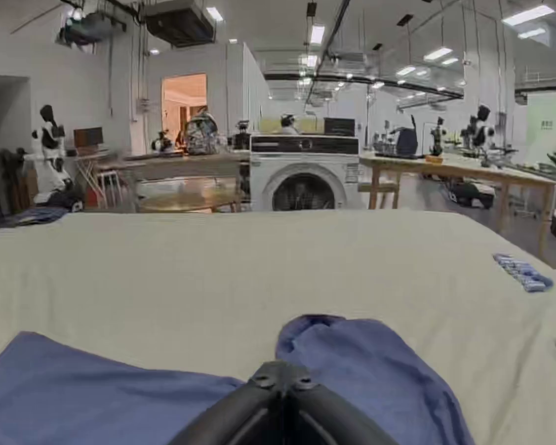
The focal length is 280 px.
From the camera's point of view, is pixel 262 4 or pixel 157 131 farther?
pixel 262 4

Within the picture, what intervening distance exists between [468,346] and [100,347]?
56.5 centimetres

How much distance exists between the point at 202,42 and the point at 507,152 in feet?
21.41

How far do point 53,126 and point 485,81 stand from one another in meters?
8.17

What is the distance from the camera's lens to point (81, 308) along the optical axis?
433 millimetres

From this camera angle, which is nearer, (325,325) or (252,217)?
(325,325)

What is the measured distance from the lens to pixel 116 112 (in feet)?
17.59

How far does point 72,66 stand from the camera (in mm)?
4158

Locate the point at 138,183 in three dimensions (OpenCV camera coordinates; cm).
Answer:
(-102.1, -29.3, 189.3)

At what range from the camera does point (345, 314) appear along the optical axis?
0.44 m

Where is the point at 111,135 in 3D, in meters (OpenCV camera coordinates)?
(-3.759, -2.024, 5.475)

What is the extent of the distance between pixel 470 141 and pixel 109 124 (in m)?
7.14

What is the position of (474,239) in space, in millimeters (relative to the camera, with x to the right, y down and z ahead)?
(633, 47, 760)

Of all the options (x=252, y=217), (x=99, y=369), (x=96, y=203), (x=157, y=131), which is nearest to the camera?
(x=99, y=369)

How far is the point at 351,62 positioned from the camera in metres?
7.80

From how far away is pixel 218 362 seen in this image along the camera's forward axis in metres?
0.34

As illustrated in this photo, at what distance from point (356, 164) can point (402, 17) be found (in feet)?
30.33

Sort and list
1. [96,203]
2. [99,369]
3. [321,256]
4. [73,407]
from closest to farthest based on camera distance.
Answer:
[73,407] < [99,369] < [321,256] < [96,203]

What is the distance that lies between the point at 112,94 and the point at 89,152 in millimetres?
1793

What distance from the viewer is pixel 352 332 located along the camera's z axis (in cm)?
36.6

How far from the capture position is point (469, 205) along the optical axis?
3622 millimetres

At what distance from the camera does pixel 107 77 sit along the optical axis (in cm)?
510.6
